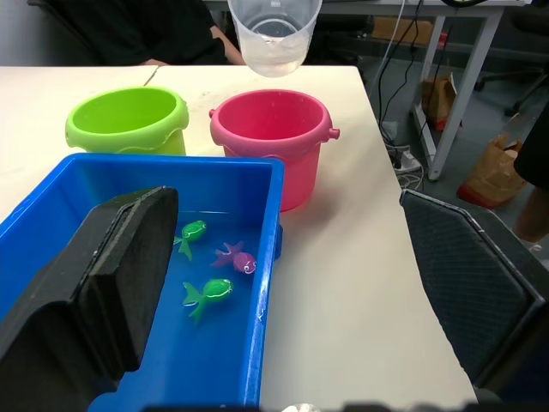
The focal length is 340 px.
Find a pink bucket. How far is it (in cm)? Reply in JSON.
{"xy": [283, 124], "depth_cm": 37.6}
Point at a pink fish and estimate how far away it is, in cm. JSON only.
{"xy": [243, 261], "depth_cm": 27.9}
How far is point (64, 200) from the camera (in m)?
0.289
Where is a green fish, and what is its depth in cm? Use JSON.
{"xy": [195, 229], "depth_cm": 30.5}
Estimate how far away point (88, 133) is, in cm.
30.3
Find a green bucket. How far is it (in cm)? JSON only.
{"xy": [153, 107], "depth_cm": 38.8}
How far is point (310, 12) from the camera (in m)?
0.365
